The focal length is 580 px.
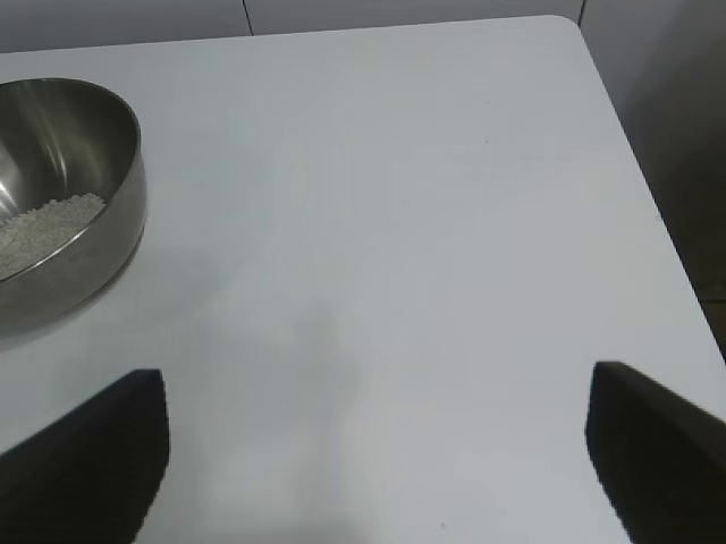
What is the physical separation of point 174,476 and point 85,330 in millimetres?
121

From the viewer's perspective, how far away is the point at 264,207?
1.429ft

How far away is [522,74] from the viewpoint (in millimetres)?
525

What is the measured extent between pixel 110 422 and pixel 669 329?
1.114 feet

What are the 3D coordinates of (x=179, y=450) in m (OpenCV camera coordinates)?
(-0.104, 0.106, 0.325)

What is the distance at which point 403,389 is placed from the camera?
1.109 ft

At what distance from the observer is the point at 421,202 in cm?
43.1

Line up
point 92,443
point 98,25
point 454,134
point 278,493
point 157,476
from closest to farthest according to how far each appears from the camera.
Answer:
point 92,443 < point 157,476 < point 278,493 < point 454,134 < point 98,25

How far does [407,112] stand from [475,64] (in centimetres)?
9.4

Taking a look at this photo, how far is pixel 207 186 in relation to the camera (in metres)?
0.454

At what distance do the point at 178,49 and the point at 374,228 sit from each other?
0.308m

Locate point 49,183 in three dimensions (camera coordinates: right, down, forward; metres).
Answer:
(-0.247, -0.059, 0.457)

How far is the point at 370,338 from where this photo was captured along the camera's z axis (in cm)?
36.0

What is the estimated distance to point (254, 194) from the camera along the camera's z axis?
446 mm

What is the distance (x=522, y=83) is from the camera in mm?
516

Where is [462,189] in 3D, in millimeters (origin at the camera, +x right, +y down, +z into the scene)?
(72, -52, 437)

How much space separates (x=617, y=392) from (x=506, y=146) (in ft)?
1.243

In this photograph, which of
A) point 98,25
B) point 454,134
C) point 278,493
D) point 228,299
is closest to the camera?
point 278,493

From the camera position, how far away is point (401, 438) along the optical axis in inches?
12.61

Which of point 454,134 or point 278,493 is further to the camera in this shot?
point 454,134

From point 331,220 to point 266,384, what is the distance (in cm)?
13.5

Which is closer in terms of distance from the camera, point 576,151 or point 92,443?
point 92,443
